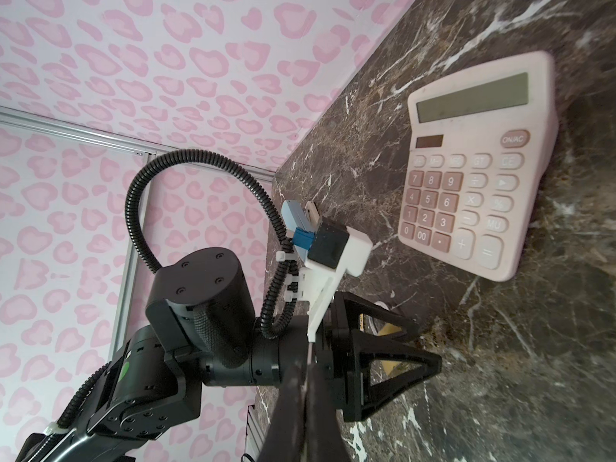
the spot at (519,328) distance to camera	18.9 cm
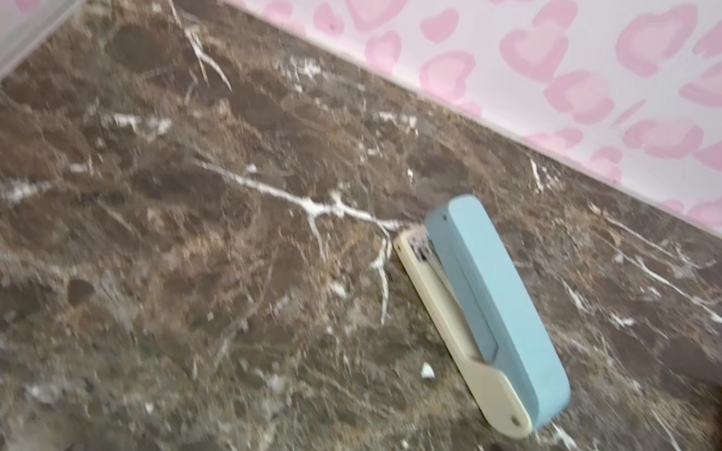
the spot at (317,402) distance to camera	25.4 cm
